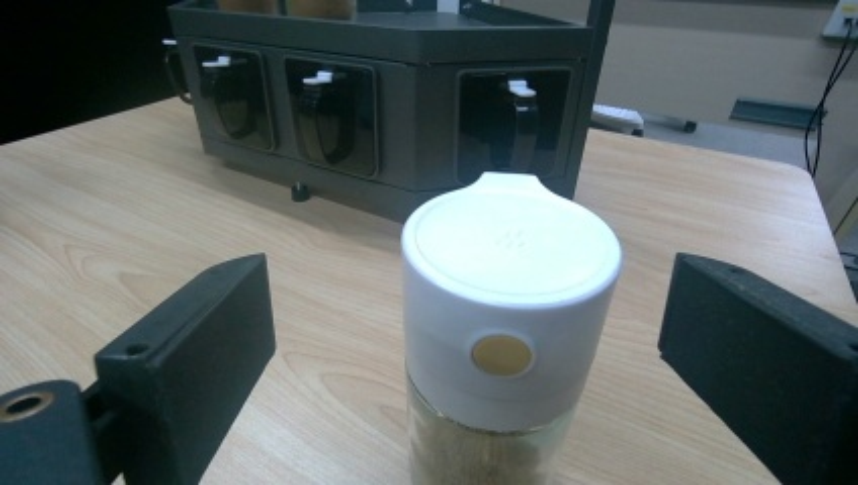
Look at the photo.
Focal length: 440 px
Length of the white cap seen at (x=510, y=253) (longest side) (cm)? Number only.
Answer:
7.9
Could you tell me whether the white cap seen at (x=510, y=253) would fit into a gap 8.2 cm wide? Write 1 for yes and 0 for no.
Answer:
1
